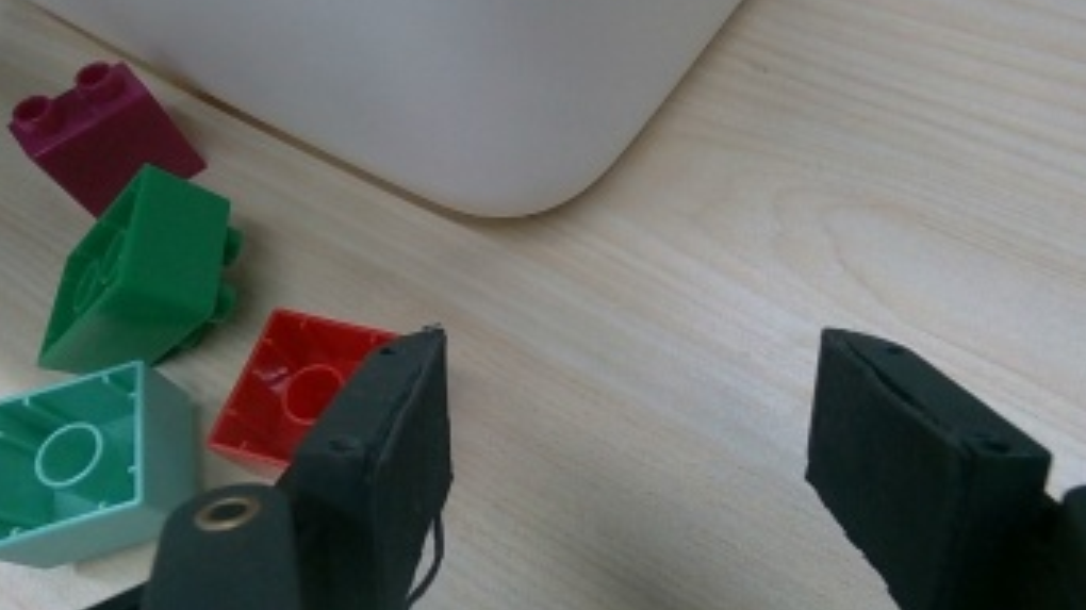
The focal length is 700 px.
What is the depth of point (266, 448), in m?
0.136
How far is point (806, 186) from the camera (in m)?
0.181
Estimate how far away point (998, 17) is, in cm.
20.7
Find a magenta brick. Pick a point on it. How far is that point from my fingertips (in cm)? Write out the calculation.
Where the fingertips would meet: pixel (625, 372), depth ≈ 11.2 cm
Magenta brick: pixel (100, 132), depth ≈ 17.1 cm
Forward = object depth - fingertip depth = 17.1 - 11.2 = 5.9 cm
Right of the fingertips ≈ -12.6 cm
Down from the fingertips ≈ -5.6 cm
Total distance = √(forward² + right² + down²) = √(5.9² + (-12.6)² + (-5.6)²) = 15.0 cm
